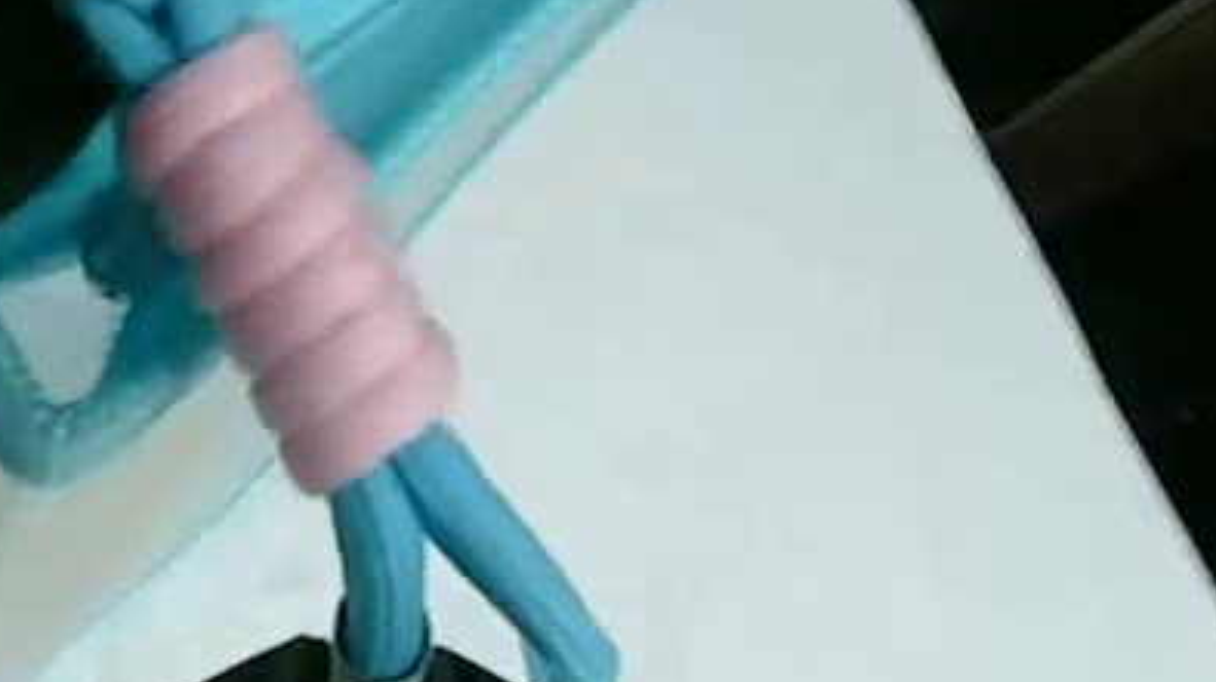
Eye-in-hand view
From the viewpoint of this photo, the pink sleeve at pixel column 291, row 291 is 11.4 cm away.
The span of the pink sleeve at pixel column 291, row 291 along its longest direction is 3.5 cm.
The width of the pink sleeve at pixel column 291, row 291 is 1.6 cm.
